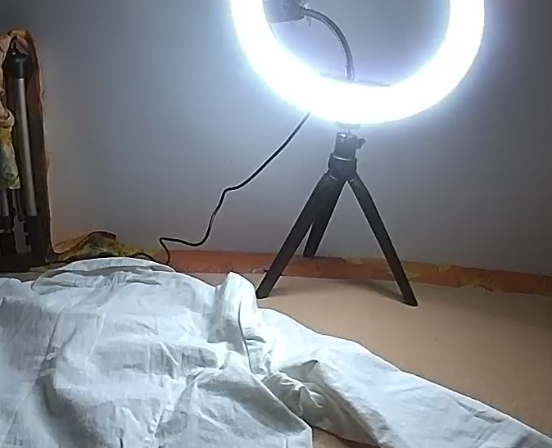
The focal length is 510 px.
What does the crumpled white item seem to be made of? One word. Fabric
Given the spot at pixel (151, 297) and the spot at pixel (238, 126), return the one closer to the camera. the spot at pixel (151, 297)
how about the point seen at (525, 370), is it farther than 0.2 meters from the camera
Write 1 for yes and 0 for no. 1
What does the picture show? A glowing ring light on a small black tripod stands on a tan surface behind a crumpled white garment or cloth, with a plain wall behind.
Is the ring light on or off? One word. On
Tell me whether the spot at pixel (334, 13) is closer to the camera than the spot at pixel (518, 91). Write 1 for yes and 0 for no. 1
